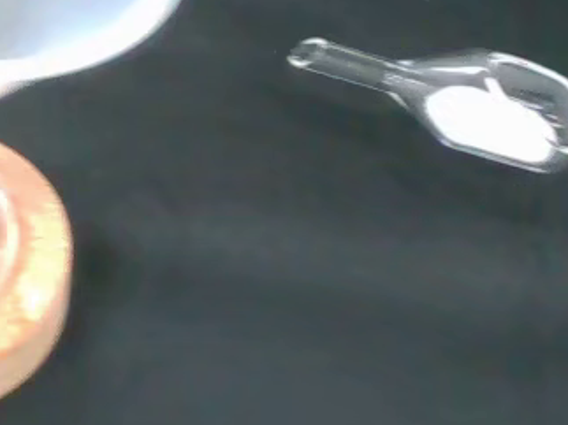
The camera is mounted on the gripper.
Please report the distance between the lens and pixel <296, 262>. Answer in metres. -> Its depth is about 0.342 m.
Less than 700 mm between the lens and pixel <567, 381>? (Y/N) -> Y
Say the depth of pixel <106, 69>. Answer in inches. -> Its depth is about 14.4 in.
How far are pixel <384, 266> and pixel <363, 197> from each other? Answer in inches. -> Close to 1.0 in.
